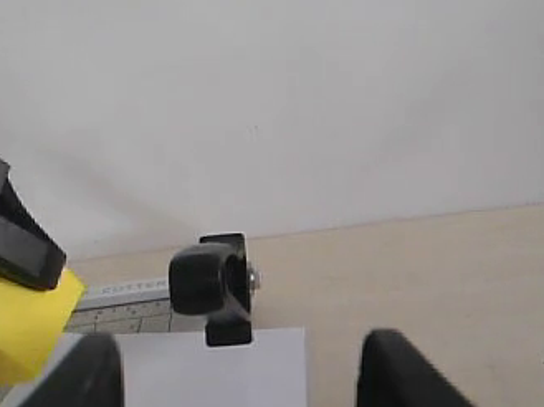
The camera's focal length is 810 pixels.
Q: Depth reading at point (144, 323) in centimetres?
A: 53.6
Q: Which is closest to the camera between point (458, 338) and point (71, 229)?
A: point (458, 338)
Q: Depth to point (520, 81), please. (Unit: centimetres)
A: 65.7
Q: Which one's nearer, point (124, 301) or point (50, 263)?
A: point (50, 263)
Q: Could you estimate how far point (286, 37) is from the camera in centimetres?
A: 63.3
